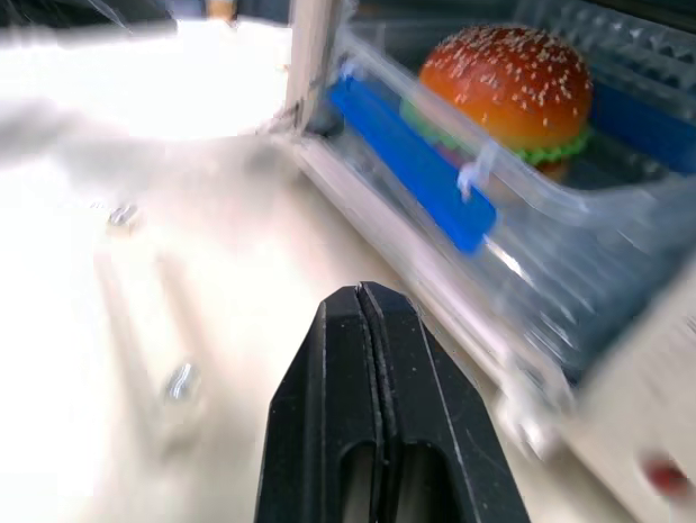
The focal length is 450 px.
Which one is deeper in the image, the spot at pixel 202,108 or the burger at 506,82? the spot at pixel 202,108
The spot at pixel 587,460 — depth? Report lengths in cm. 16.4 cm
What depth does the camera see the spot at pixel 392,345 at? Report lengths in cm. 6.9 cm
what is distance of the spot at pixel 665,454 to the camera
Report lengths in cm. 13.9 cm
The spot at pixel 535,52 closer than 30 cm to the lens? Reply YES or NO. YES
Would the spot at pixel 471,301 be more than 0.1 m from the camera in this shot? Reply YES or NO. YES
